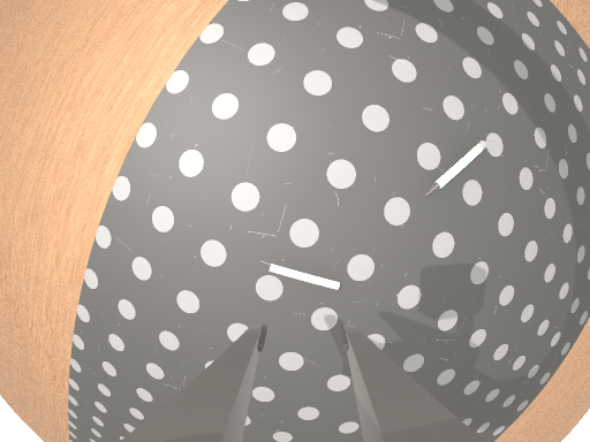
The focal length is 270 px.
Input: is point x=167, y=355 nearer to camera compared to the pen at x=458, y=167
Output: No.
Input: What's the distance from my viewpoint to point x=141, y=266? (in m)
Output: Around 0.232 m.
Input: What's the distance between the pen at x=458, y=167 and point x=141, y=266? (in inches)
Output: Around 12.3 in.
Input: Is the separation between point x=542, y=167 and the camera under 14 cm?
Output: No.
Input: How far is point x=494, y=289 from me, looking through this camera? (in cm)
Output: Around 22.4 cm.
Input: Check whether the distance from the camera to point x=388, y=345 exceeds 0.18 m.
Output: Yes.
